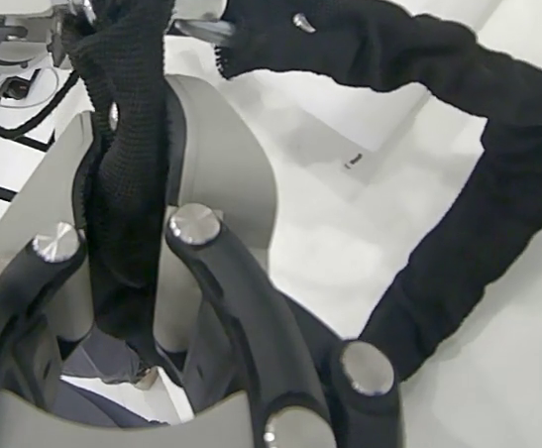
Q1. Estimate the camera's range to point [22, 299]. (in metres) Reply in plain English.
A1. The depth of point [22, 299] is 0.074 m.

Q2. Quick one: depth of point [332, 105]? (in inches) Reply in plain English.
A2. Relative to the camera, point [332, 105] sits at a depth of 10.9 in.

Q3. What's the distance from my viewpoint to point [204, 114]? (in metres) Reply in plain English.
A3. Point [204, 114] is at a depth of 0.100 m.

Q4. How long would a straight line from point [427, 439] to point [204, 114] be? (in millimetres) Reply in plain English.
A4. The distance separating point [427, 439] and point [204, 114] is roughly 204 mm.

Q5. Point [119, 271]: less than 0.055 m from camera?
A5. No.

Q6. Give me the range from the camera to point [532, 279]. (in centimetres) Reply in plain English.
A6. In camera coordinates, point [532, 279] has a depth of 23.4 cm.

